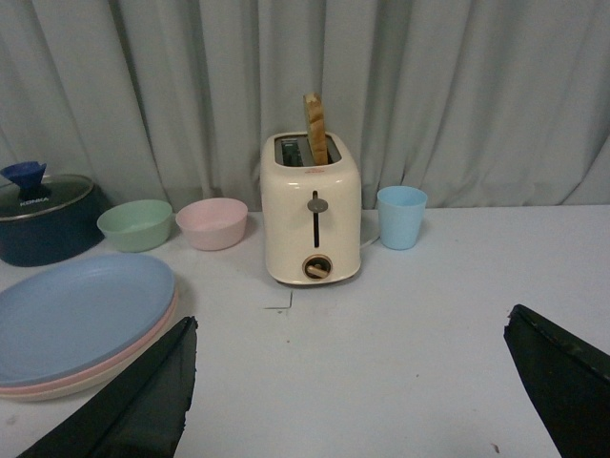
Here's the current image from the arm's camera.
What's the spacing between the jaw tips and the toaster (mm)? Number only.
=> 346
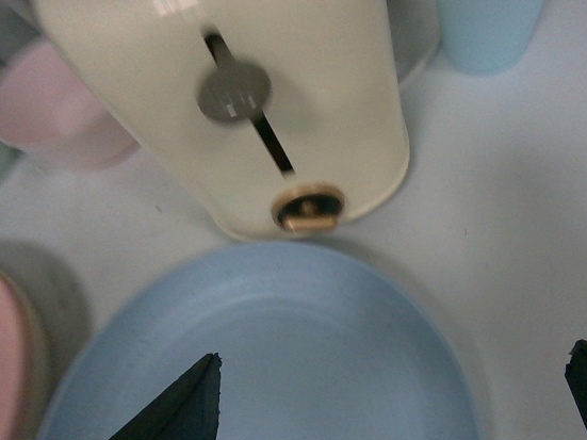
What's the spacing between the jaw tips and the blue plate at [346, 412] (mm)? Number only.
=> 129
